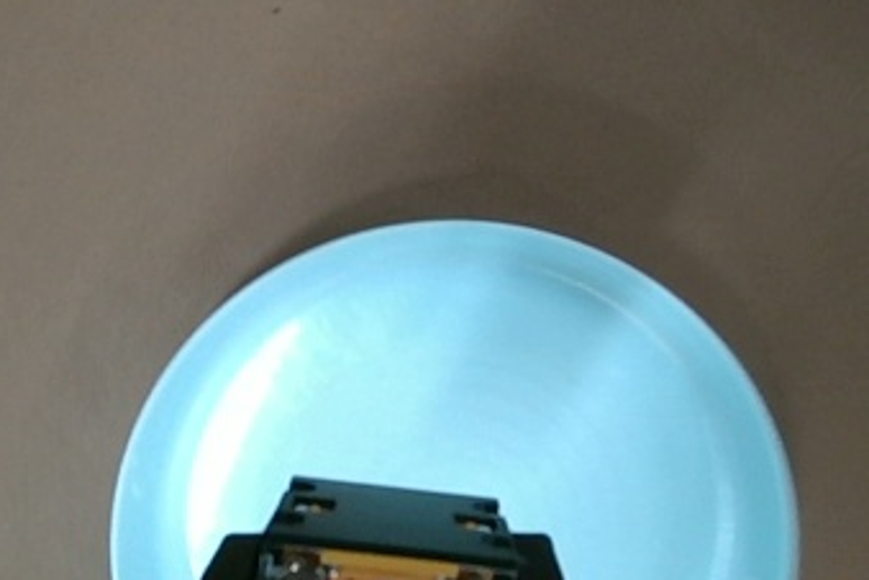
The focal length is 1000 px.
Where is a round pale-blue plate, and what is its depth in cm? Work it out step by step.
Pixel: (465, 388)
Edge pixels: (145, 406), (793, 486)
Size in the image = sqrt((793 - 145)^2 + (486 - 406)^2) = 653 px
True size: about 17.5 cm
Distance = focal length * true size / size in the image = 1000 * 17.5 / 653 = 26.8 cm
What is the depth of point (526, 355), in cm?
27.0
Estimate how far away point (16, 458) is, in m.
0.277
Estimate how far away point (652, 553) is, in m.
0.279
